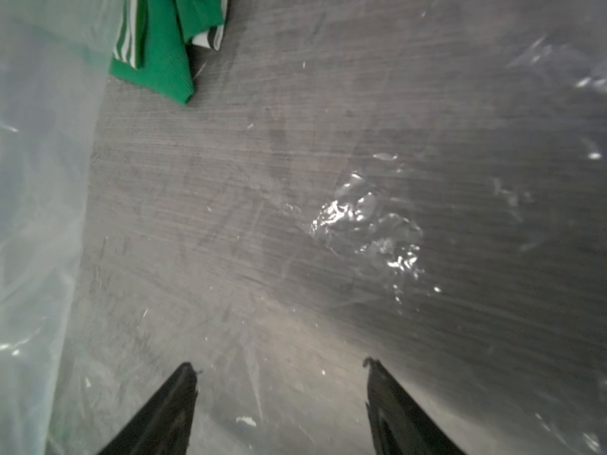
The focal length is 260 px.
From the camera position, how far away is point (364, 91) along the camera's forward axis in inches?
4.68

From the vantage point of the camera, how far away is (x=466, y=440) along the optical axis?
106mm

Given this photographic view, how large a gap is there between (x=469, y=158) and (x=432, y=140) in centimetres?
1.5

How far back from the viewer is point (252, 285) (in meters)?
0.154

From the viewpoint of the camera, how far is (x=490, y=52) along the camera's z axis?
98 mm

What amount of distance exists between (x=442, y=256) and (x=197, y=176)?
151 mm

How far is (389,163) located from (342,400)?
111mm

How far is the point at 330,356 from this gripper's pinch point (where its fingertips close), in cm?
4.3

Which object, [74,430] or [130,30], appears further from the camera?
[74,430]

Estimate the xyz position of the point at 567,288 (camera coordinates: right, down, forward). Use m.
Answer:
(0.090, 0.020, 0.092)

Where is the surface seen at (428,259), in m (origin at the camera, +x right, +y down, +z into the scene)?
(0.052, 0.013, 0.110)

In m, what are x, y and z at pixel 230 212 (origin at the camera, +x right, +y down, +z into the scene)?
(-0.047, -0.009, 0.159)

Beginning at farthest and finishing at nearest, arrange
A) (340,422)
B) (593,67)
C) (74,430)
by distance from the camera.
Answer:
(74,430), (340,422), (593,67)

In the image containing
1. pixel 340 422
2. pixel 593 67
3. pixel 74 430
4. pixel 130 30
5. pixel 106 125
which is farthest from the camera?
pixel 74 430

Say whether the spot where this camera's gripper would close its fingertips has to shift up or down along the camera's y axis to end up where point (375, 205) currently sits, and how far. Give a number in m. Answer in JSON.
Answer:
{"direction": "up", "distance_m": 0.060}

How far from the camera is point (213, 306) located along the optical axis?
169 millimetres

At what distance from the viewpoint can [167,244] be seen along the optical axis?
0.621 ft

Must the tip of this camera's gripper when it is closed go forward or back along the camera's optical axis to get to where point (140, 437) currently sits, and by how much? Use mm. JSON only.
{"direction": "back", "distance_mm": 32}

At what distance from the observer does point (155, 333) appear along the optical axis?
0.201 metres

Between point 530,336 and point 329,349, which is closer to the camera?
point 530,336

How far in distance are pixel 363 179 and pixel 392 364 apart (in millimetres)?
81

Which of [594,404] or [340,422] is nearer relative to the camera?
[594,404]

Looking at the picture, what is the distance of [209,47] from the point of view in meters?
0.156

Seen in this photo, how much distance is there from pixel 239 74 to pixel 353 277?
0.421ft

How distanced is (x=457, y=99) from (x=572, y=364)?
0.316 ft

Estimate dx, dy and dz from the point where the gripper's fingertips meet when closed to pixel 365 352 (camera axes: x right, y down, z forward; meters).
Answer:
(0.034, 0.005, 0.029)

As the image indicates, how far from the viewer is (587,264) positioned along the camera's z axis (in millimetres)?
89
